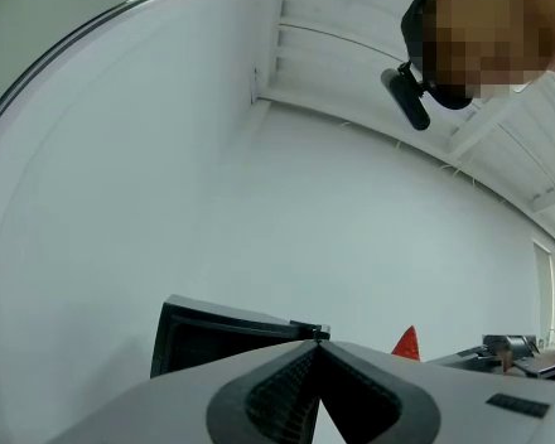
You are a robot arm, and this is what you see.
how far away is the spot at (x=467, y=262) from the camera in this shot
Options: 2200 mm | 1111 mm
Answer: 1111 mm
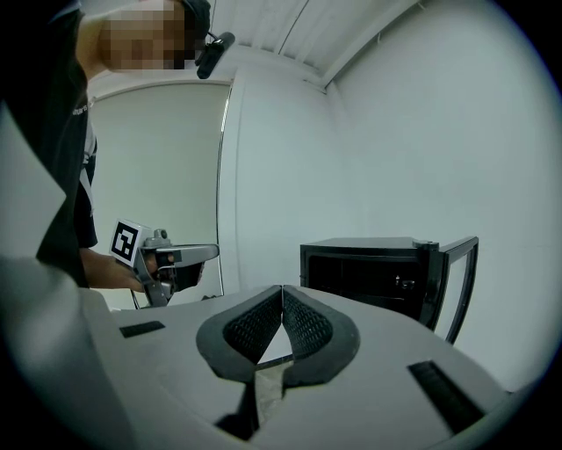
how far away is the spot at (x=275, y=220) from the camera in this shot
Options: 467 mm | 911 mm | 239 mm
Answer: 911 mm
